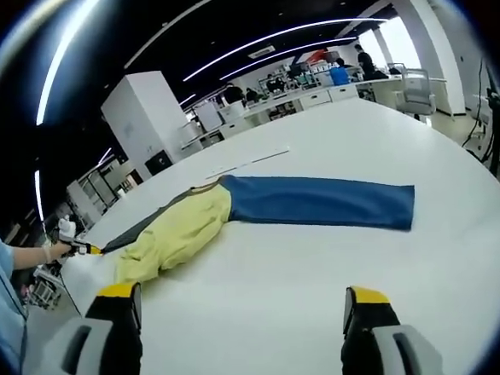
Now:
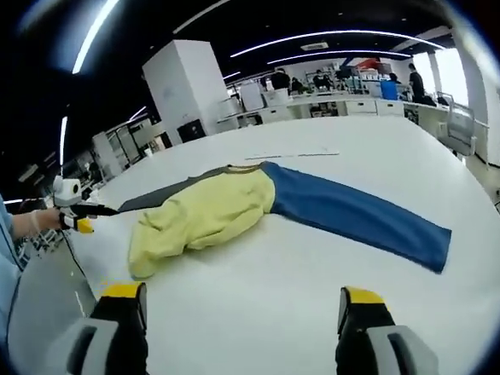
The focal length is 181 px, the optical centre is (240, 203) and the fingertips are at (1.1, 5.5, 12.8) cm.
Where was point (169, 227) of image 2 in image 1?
[145, 255]
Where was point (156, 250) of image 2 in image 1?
[136, 276]
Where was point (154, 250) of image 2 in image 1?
[134, 276]
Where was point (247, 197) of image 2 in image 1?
[207, 212]
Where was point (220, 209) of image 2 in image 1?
[185, 229]
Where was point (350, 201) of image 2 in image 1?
[304, 190]
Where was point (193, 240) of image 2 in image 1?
[164, 261]
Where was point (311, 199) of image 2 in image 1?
[266, 199]
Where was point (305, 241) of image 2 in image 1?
[266, 238]
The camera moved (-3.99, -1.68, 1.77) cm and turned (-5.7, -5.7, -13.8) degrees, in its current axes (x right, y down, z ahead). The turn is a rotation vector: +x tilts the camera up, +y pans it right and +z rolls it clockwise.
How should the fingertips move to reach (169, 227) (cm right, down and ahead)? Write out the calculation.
In image 1: (145, 255)
Lens distortion: too large to triangulate
Depth by eye ≈ 33.3 cm
Right of the camera ≈ -13.8 cm
Down from the camera ≈ 4.6 cm
From the fingertips = (right, down, depth) − fingertips = (-13.8, 4.6, 33.3) − (1.1, 5.5, 12.8) = (-14.9, -0.9, 20.5) cm
Between the fingers? no
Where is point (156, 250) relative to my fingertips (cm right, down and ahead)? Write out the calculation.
In image 1: (136, 276)
Lens distortion: too large to triangulate
Depth by eye ≈ 24.6 cm
Right of the camera ≈ -12.6 cm
Down from the camera ≈ 7.2 cm
From the fingertips = (right, down, depth) − fingertips = (-12.6, 7.2, 24.6) − (1.1, 5.5, 12.8) = (-13.7, 1.7, 11.8) cm
Between the fingers? no
